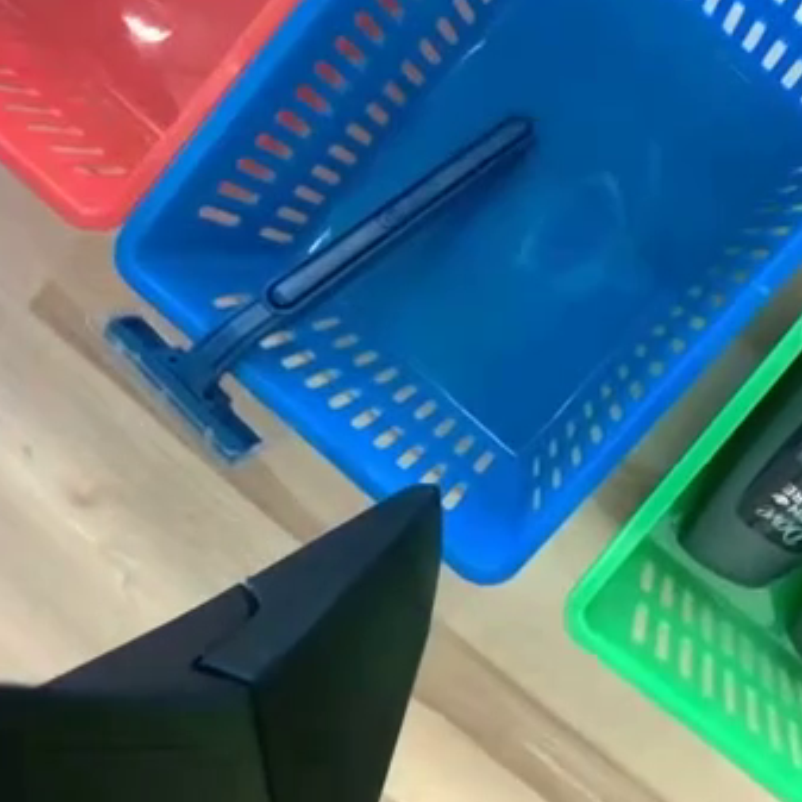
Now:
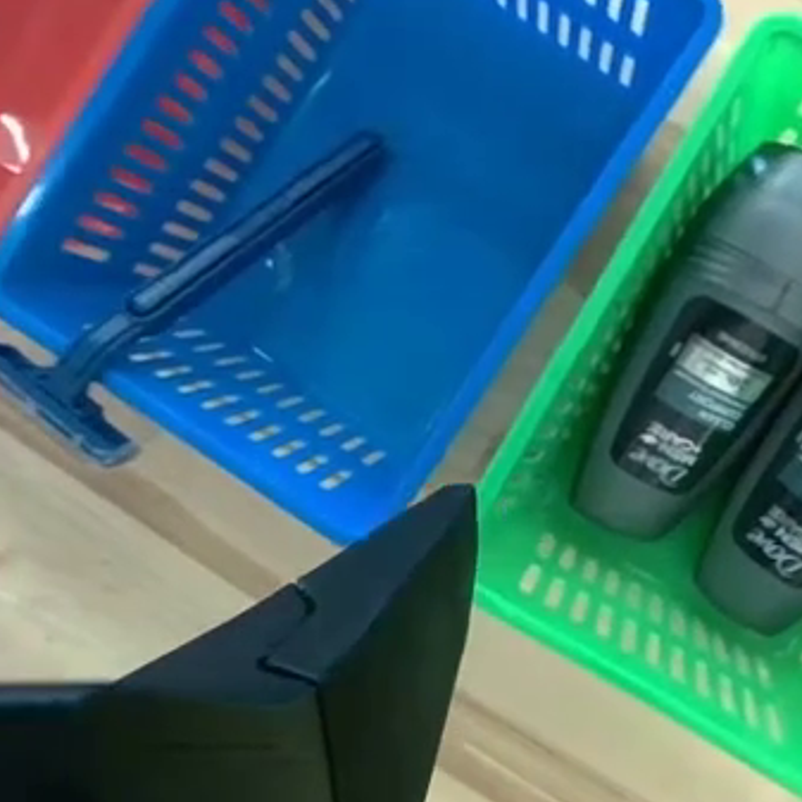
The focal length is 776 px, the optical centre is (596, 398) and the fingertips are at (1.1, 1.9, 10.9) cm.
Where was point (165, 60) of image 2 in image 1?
[332, 21]
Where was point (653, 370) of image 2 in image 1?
[799, 434]
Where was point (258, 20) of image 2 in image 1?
out of view
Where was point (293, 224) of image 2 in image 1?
[437, 213]
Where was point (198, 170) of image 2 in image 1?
[339, 135]
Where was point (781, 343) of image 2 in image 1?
out of view
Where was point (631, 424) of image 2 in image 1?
[765, 482]
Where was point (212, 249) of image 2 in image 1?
[357, 236]
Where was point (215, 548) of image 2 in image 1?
[302, 520]
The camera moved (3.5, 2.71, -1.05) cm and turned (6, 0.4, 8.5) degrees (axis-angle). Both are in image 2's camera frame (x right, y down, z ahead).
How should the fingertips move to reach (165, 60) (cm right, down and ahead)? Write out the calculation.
Same point in image 1: (332, 21)
Lens distortion: small
With the camera's turn undone = (332, 21) rotated by (-6, -0.4, -8.5) degrees = (292, 157)
Shift in x = 292 - 165 = 127 px
Pixels from centre = 292 - 596 = -304 px
Depth = (focal length * move right - pixels from centre * move ahead) / shift = (776 * 3.5 - (-304) * (-1.05)) / 127 = (2716 - 319.2) / 127 = 2396.8 / 127 = 18.9 cm
Right of the camera: about -10.7 cm
Down from the camera: about -8.3 cm
Offset = (right, down, depth) - fingertips = (-10.7, -8.3, 18.9) - (1.1, 1.9, 10.9) = (-11.8, -10.2, 8.0) cm
Between the fingers? no
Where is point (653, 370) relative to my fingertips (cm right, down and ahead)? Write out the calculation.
Same point in image 1: (799, 434)
Lens distortion: small
With the camera's turn undone = (799, 434) rotated by (-6, -0.4, -8.5) degrees = (804, 485)
Shift in x = 804 - 653 = 151 px
Pixels from centre = 804 - 596 = 208 px
Depth = (focal length * move right - pixels from centre * move ahead) / shift = (776 * 3.5 - 208 * (-1.05)) / 151 = (2716 - (-218.4)) / 151 = 2934.4 / 151 = 19.4 cm
Right of the camera = (x - centre x) * depth / focal length = (653 - 596) * 19.4 / 776 = 1.4 cm
Down from the camera = (y - centre y) * depth / focal length = (370 - 398) * 19.4 / 776 = -0.7 cm
Offset = (right, down, depth) - fingertips = (1.4, -0.7, 19.4) - (1.1, 1.9, 10.9) = (0.3, -2.6, 8.5) cm
Between the fingers? no
